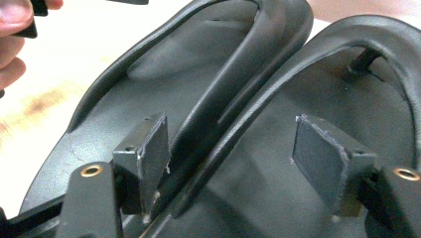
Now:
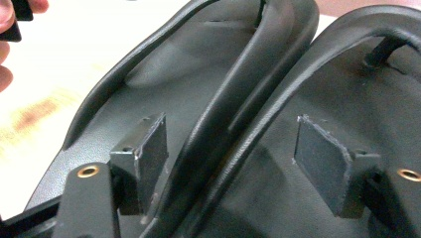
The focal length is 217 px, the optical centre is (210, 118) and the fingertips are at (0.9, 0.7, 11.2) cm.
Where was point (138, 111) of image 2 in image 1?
[137, 102]
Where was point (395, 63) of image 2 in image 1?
[377, 71]
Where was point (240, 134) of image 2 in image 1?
[226, 128]
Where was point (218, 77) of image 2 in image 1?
[214, 75]
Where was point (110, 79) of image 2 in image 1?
[113, 71]
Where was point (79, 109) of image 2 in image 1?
[84, 98]
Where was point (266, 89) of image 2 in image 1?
[255, 88]
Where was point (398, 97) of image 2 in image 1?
[376, 102]
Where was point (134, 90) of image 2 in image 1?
[135, 82]
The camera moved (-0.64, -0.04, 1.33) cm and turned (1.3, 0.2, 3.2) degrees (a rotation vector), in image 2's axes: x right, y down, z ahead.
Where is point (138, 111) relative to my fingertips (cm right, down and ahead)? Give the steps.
Match in image 1: (137, 102)
Lens distortion: small
With the camera's turn undone = (137, 102) rotated by (-1.3, -0.2, -3.2) degrees = (136, 111)
Disparity in x = 136 − 138 = -2 px, too small to triangulate
Depth by eye ≈ 17.5 cm
Right of the camera = (x − centre x) × depth ÷ focal length = (138 − 210) × 17.5 ÷ 217 = -5.8 cm
Down from the camera = (y − centre y) × depth ÷ focal length = (111 − 118) × 17.5 ÷ 217 = -0.6 cm
Offset = (right, down, depth) − fingertips = (-5.8, -0.6, 17.5) − (0.9, 0.7, 11.2) = (-6.7, -1.3, 6.3) cm
Between the fingers? no
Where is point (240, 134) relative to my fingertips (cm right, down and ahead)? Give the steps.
Match in image 1: (226, 128)
Lens distortion: small
With the camera's turn undone = (226, 128) rotated by (-1.3, -0.2, -3.2) degrees = (226, 132)
Disparity in x = 226 − 240 = -14 px
Pixels from centre = 226 − 210 = 16 px
Depth = (focal length × move right − pixels from centre × move ahead) ÷ disparity = (217 × (-0.64) − 16 × 1.33) ÷ (-14) = (-138.88 − 21.28) ÷ (-14) = -160.16 ÷ (-14) = 11.4 cm
Right of the camera = (x − centre x) × depth ÷ focal length = (240 − 210) × 11.4 ÷ 217 = 1.6 cm
Down from the camera = (y − centre y) × depth ÷ focal length = (134 − 118) × 11.4 ÷ 217 = 0.8 cm
Offset = (right, down, depth) − fingertips = (1.6, 0.8, 11.4) − (0.9, 0.7, 11.2) = (0.7, 0.1, 0.2) cm
Between the fingers? yes
